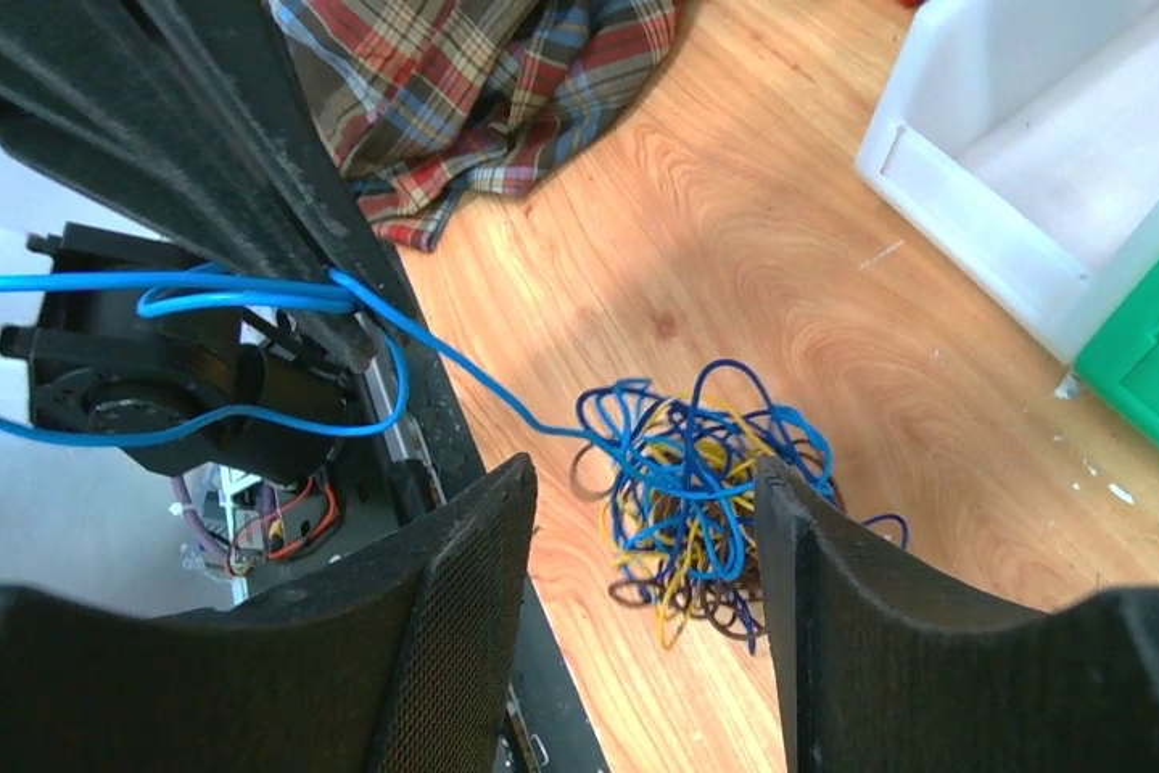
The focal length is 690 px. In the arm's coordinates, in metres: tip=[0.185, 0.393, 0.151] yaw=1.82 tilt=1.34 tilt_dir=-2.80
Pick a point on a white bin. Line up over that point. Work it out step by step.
White bin: pixel (1076, 113)
Spot straight below the gripper: (800, 582)
Error right in the picture ~ 0.136 m
Error up in the picture ~ 0.183 m
Picture right, in the arm's axes = (cos(yaw), sin(yaw)) = (cos(1.82), sin(1.82)) = (-0.247, 0.969)
Picture up, in the arm's axes = (-sin(yaw), cos(yaw)) = (-0.969, -0.247)
Move = error right * picture right + error up * picture up = 0.136 * (-0.247, 0.969) + 0.183 * (-0.969, -0.247) = (-0.211, 0.087) m
Target = tip + move = (0.185, 0.393) + (-0.211, 0.087) = (-0.026, 0.480) m
Distance to move = sqrt((-0.211)**2 + 0.087**2) = 0.228 m
Lined up already (within 0.02 m)? 0.228 >= 0.02, so no
